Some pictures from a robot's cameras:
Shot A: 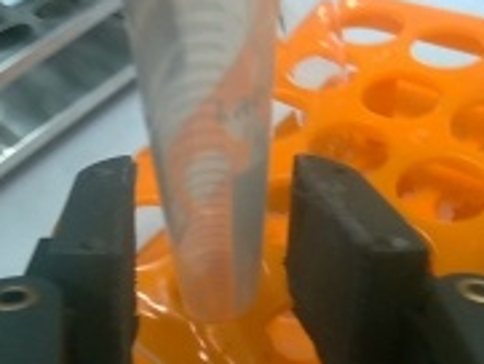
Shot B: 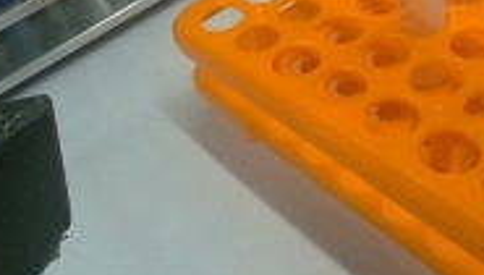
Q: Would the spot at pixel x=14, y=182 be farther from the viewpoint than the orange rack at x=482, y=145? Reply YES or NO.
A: NO
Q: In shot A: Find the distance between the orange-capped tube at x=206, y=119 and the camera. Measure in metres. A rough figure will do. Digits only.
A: 0.07
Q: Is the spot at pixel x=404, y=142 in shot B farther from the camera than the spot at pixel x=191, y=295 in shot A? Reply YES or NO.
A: YES
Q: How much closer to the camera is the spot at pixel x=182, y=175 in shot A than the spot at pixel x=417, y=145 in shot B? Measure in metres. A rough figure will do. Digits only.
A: 0.09
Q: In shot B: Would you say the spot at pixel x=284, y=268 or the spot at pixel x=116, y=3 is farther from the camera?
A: spot at pixel x=116, y=3
